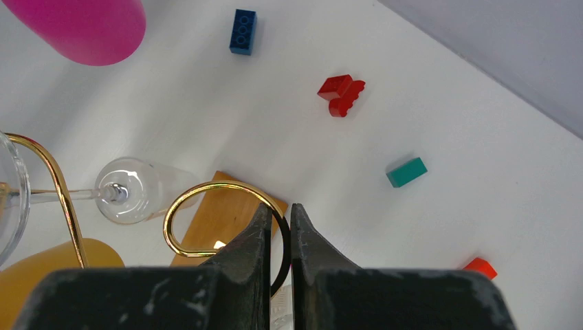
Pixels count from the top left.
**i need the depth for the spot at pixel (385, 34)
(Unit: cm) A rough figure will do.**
48 cm

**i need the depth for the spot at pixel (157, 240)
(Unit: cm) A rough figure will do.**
46 cm

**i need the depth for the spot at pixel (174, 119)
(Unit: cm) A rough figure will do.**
47 cm

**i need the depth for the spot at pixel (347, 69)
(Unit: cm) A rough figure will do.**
47 cm

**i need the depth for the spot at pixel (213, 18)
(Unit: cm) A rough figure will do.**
48 cm

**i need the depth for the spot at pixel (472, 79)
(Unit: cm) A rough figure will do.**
47 cm

